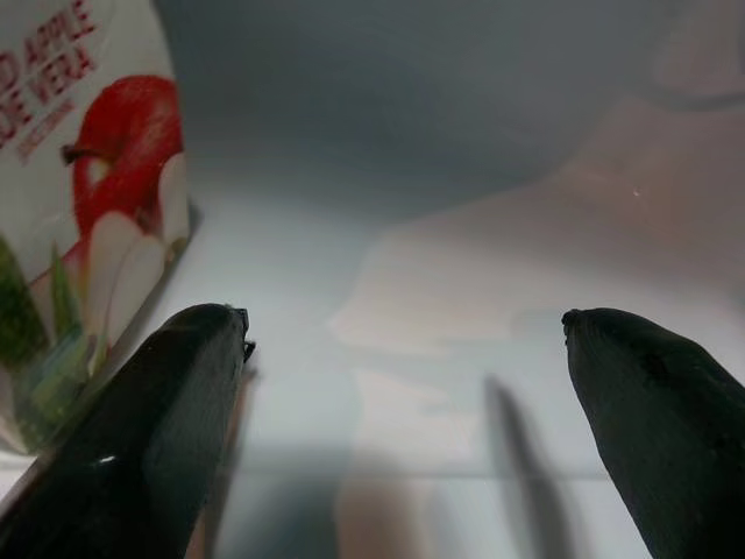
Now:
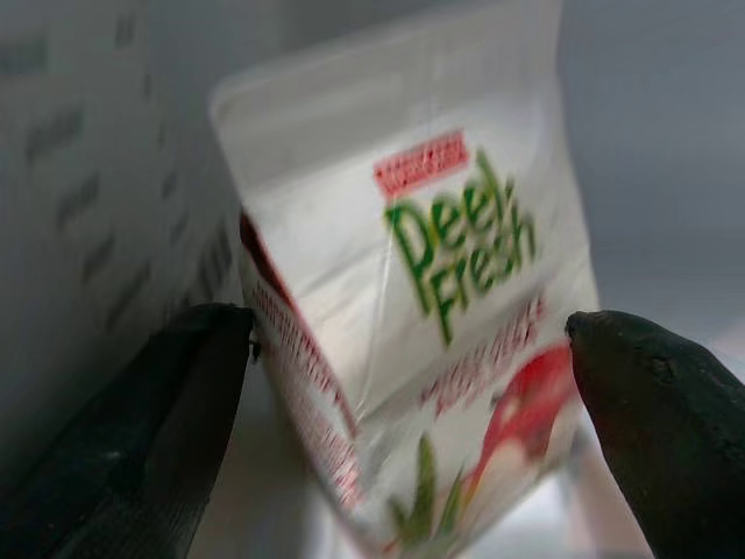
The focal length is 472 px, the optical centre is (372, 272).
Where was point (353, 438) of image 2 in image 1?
out of view
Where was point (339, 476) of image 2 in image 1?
out of view
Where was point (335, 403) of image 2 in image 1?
out of view
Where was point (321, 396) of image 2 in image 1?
out of view
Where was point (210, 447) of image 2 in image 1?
on the gripper
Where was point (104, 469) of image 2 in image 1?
on the gripper
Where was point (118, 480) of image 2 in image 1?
on the gripper
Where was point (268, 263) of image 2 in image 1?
out of view
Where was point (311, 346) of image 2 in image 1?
out of view
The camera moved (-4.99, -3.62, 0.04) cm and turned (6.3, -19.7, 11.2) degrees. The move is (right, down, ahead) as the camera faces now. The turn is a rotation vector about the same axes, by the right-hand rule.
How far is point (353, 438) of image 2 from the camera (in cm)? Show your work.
Match in image 1: out of view, so can't triangulate
Depth ≈ 7.9 cm
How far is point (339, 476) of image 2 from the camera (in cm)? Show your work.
Match in image 1: out of view, so can't triangulate
Depth ≈ 8.7 cm
